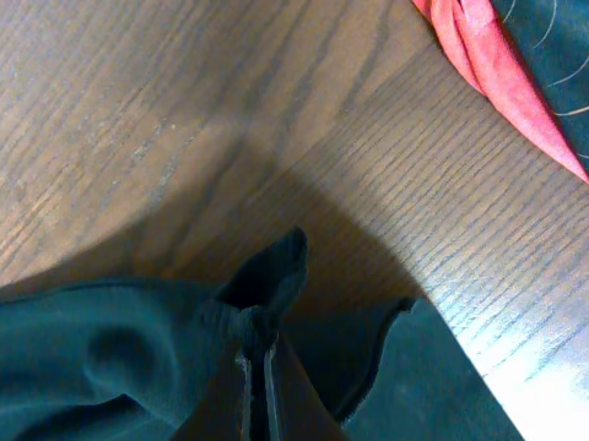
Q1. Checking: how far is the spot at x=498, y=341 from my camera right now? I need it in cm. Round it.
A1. 21

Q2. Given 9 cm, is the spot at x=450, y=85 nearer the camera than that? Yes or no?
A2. No

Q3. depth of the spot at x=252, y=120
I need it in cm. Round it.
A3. 21

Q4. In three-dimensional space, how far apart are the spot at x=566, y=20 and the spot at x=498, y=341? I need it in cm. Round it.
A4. 14

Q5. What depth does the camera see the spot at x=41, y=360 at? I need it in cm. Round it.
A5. 23

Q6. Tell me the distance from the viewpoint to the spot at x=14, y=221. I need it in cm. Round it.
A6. 23

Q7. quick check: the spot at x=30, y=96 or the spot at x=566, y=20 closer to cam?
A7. spot at x=566, y=20

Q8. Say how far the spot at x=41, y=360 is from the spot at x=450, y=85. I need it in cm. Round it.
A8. 28

